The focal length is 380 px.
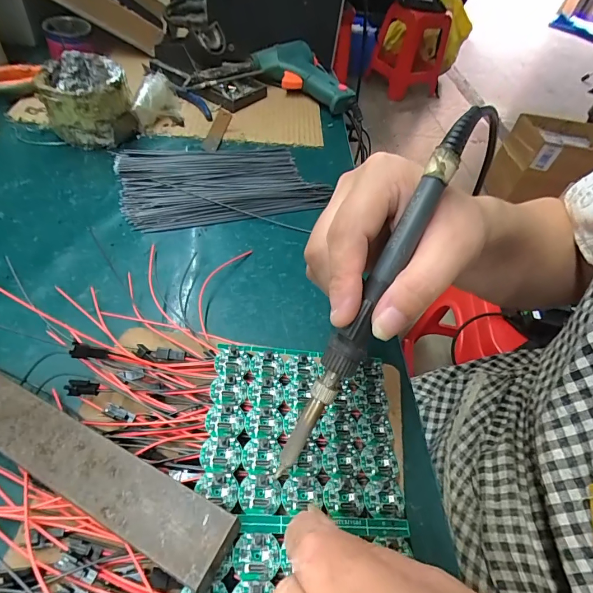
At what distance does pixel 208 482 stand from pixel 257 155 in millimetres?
347

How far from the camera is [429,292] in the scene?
0.174m

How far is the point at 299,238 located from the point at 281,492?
0.731ft

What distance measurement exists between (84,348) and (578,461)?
27.4cm

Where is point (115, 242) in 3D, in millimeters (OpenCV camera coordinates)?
(-158, -47, 333)

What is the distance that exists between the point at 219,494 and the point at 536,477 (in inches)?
8.19

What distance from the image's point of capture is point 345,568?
4.65 inches

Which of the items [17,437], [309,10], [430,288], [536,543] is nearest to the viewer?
[430,288]

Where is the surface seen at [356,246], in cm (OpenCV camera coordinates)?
(2.8, -2.3, 17.5)

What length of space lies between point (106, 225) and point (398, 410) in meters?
0.293

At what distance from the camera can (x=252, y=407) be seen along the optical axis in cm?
22.2

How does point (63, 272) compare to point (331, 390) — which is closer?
point (331, 390)

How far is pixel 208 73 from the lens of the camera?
0.520 m

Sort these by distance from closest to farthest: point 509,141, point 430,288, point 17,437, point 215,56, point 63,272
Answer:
point 430,288, point 17,437, point 63,272, point 215,56, point 509,141

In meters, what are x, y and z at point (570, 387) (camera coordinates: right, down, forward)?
(0.148, 0.049, 0.206)

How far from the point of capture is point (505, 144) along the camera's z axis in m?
1.789

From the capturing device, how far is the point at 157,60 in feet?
1.814

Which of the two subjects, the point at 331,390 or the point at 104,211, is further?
the point at 104,211

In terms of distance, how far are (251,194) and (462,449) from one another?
0.295 m

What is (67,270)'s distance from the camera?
0.307 metres

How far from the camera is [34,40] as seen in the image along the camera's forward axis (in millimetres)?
535

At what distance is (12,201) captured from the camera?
35.6cm

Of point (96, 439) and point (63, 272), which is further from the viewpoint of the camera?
point (63, 272)
